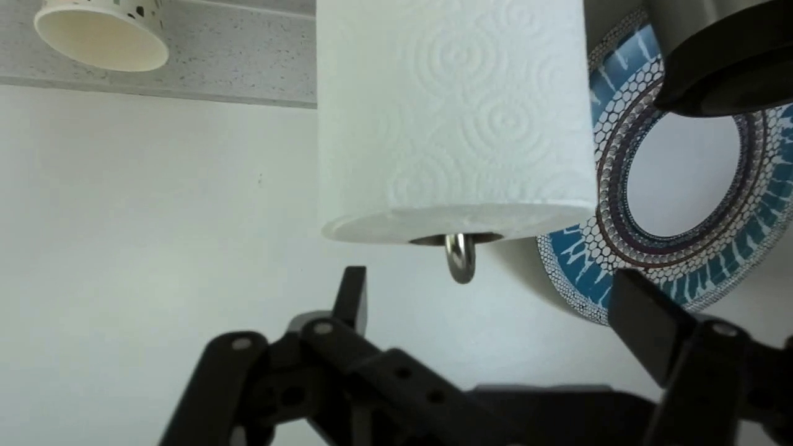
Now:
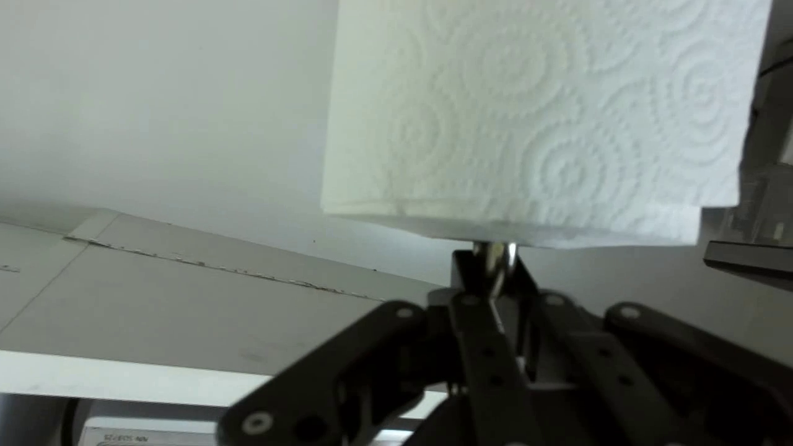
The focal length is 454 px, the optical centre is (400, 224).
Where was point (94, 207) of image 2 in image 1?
out of view
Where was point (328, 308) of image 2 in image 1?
out of view
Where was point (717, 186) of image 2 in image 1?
moved
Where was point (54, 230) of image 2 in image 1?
out of view
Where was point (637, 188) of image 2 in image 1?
moved
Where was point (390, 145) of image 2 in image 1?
moved
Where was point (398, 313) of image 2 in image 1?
on the gripper
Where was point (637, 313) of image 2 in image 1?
on the gripper
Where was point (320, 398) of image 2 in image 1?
on the gripper
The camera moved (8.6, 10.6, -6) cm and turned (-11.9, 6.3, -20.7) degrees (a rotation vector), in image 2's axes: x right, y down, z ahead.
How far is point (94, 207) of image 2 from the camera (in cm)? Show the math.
Match in image 1: out of view, so can't triangulate
Depth ≈ 52.9 cm
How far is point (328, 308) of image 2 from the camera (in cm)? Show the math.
Match in image 1: out of view, so can't triangulate
Depth ≈ 46.0 cm
